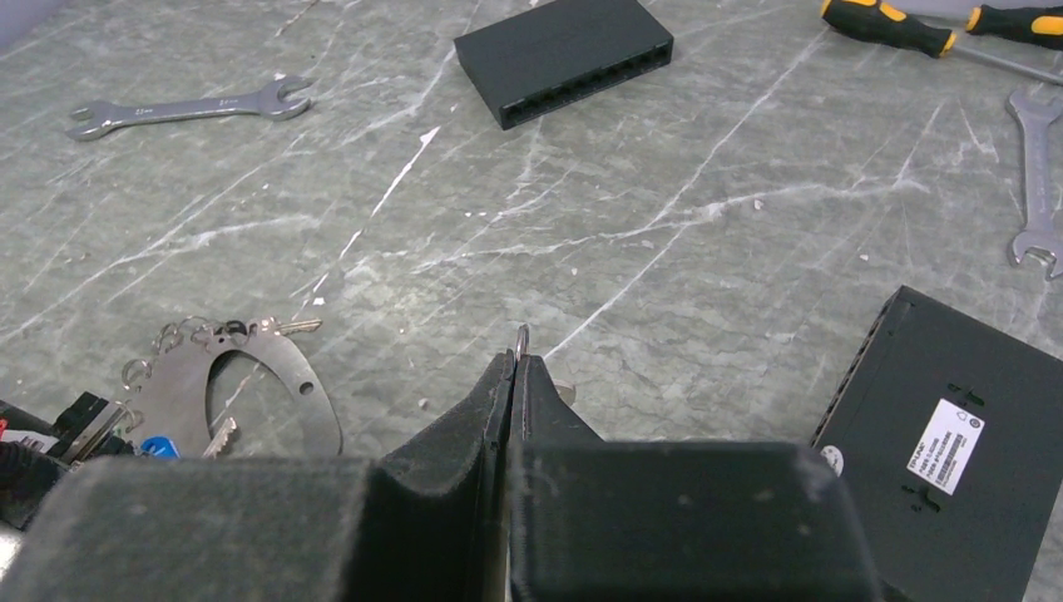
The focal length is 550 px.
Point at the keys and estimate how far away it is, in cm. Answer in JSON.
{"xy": [291, 326], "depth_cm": 37.0}
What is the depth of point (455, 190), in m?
0.42
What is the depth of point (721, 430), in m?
0.31
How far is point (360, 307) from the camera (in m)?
0.37
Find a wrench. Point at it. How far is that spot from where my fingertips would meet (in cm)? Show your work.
Where the fingertips would meet: pixel (520, 367), depth ≈ 14.9 cm
Wrench: pixel (189, 112), depth ≈ 48.6 cm
Ahead = object depth - fingertip depth = 48.6 - 14.9 = 33.7 cm
Right of the fingertips ≈ -31.1 cm
Down from the fingertips ≈ -18.7 cm
Straight-line distance = √(ahead² + right² + down²) = √(33.7² + (-31.1)² + (-18.7)²) = 49.5 cm
